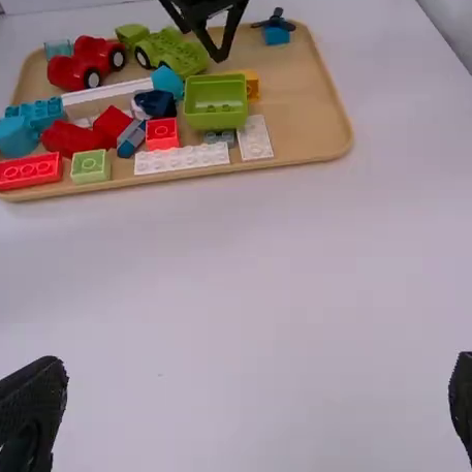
To bring the red car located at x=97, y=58 to the green open-topped block located at x=214, y=97, should the robot move it toward the left or the right side of the image?
right

With the red car as the goal, is the required motion of the small blue block located at x=276, y=35 to the left or to the right in the image?
left

Seen from the wrist camera, is moving the tan tray located at x=300, y=104 toward the green open-topped block located at x=214, y=97 a move to the right or to the left?
left

Is the green open-topped block located at x=214, y=97 thinner than 5 cm in width? True or false?
false

